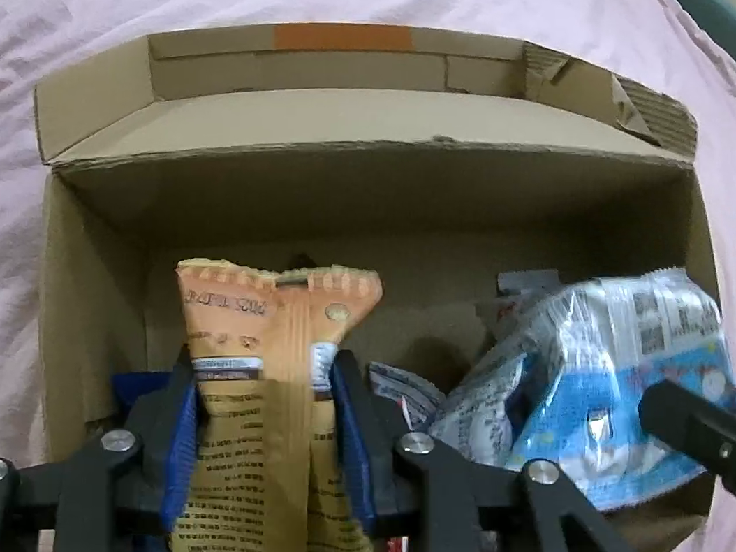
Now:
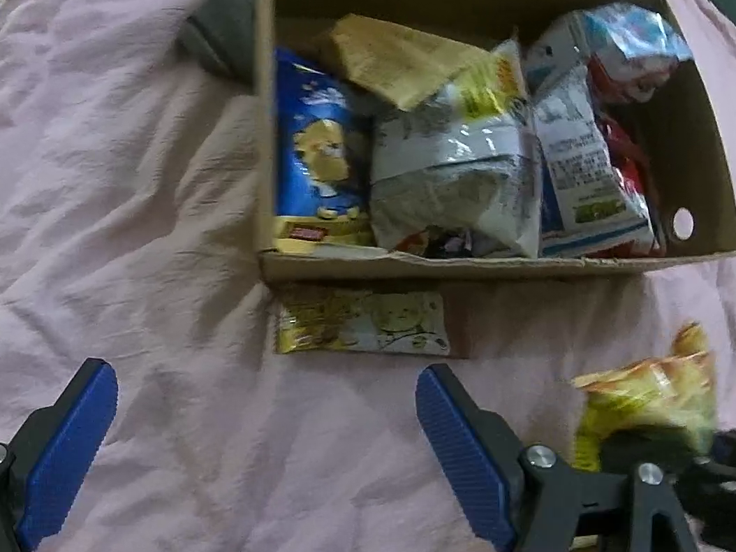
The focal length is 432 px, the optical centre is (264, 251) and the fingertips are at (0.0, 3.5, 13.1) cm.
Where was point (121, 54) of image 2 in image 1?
[3, 270]
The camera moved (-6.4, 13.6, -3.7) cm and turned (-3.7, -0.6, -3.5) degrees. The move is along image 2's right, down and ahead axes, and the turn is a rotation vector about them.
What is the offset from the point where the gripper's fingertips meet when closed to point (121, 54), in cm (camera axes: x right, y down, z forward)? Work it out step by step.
Same point in image 1: (3, 270)
Lens distortion: too large to triangulate
Depth by eye ~ 29.0 cm
Right of the camera ~ -10.9 cm
Down from the camera ~ -15.0 cm
Offset = (right, down, depth) - fingertips = (-10.9, -15.0, 29.0) - (0.0, 3.5, 13.1) = (-10.9, -18.5, 15.9) cm
Would closing now pinch that exact spot? no
